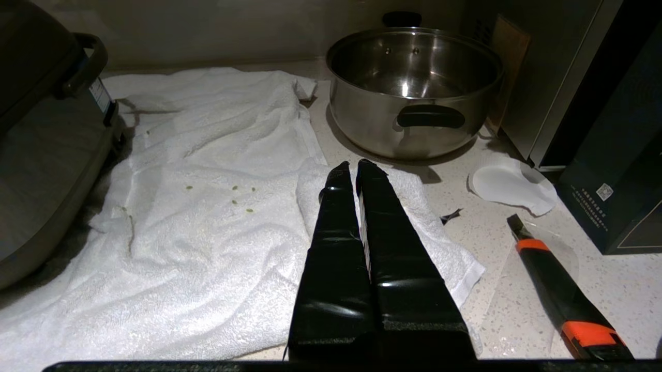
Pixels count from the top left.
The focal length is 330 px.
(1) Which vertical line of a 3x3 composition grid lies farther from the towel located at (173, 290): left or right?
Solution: right
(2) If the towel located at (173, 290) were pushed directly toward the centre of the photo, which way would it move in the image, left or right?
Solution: right
